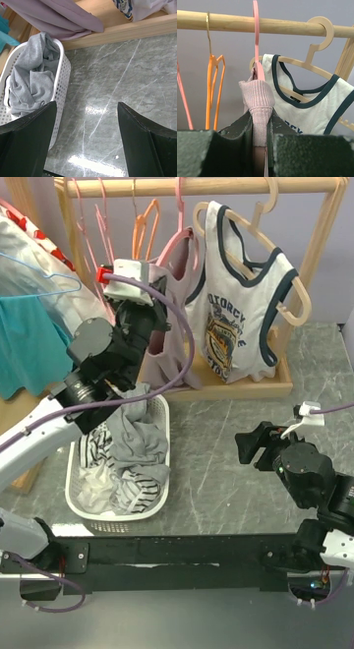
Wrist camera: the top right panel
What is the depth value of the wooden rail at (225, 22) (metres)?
I'd say 0.255 m.
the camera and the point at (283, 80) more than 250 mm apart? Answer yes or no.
Yes
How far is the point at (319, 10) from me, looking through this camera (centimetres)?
Estimated at 54.1 cm.
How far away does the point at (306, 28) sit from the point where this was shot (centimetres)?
The point at (306, 28) sits about 31.7 cm away.
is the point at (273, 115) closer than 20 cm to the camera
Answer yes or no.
Yes
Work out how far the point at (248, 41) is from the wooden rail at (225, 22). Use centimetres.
About 27.2 cm, straight-line.
